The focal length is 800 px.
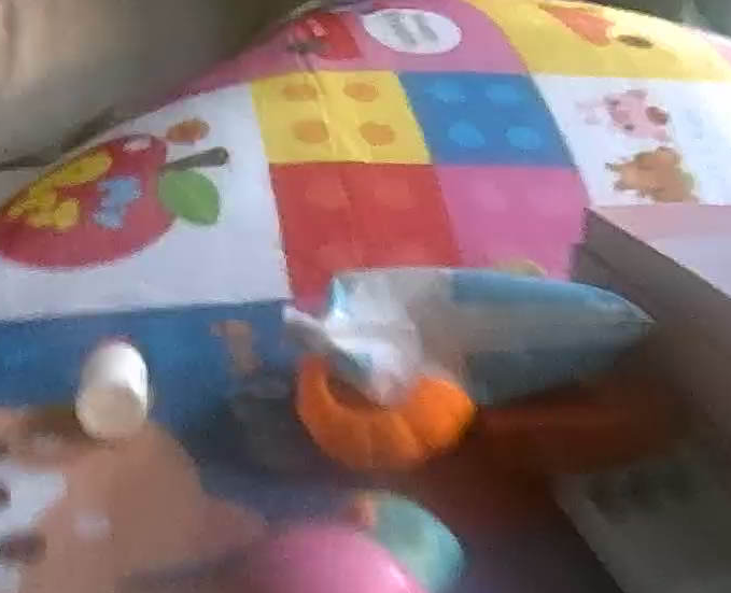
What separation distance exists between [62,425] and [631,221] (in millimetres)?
239

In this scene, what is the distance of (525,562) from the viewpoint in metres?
0.219

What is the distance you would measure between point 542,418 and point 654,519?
0.161ft

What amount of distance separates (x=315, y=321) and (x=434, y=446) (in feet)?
0.176

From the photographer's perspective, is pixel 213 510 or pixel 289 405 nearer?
pixel 213 510

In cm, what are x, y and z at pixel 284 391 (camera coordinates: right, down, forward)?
(-3.2, 3.7, 31.5)

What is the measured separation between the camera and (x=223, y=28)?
1.149 metres

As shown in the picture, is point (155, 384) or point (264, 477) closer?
point (264, 477)

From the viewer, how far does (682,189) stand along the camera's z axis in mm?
513

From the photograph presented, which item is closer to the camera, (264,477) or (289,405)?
(264,477)

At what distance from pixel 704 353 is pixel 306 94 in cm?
33.3

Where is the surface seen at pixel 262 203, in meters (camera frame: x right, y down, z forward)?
(-0.055, -0.050, 0.430)

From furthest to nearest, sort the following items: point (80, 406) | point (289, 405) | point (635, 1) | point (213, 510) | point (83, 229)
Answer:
point (635, 1), point (83, 229), point (289, 405), point (80, 406), point (213, 510)

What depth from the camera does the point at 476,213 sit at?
0.459 m

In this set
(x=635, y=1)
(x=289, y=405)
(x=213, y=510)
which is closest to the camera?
(x=213, y=510)

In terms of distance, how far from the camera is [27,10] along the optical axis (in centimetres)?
109.1

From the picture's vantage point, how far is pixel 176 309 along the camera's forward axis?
0.379 metres

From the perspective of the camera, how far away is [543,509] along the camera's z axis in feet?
0.788

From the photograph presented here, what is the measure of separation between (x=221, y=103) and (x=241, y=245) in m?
0.129

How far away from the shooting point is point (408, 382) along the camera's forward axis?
9.94 inches

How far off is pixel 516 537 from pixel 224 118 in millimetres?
332

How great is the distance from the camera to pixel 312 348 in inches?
9.94

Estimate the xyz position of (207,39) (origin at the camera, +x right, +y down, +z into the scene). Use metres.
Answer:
(-0.229, -0.390, 1.146)
